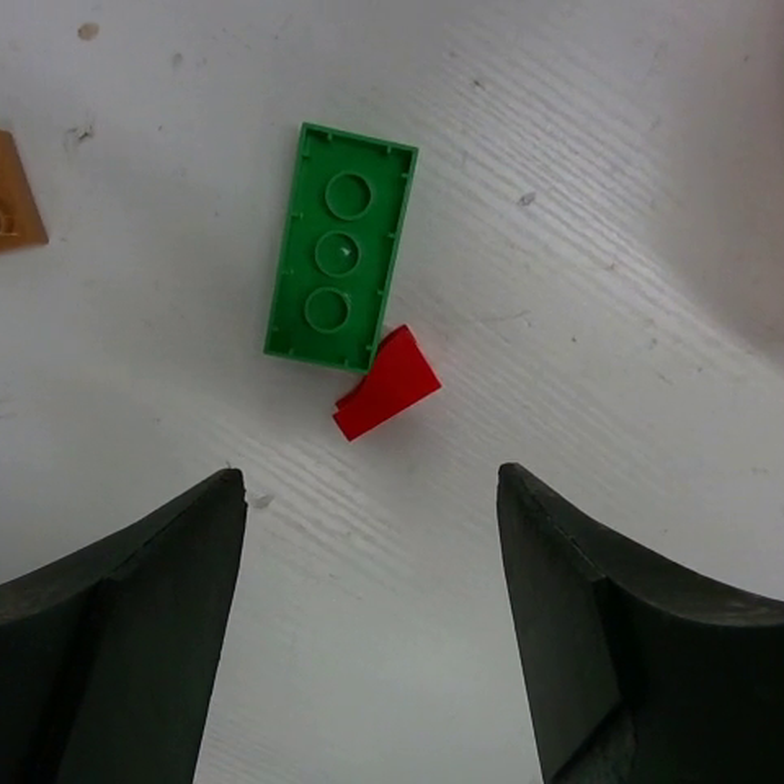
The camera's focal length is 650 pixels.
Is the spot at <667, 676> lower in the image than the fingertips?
Yes.
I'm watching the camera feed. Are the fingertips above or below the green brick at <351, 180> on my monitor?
The fingertips appear below the green brick at <351, 180> in the frame.
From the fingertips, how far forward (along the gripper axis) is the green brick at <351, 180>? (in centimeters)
7.7 cm along the approach axis.
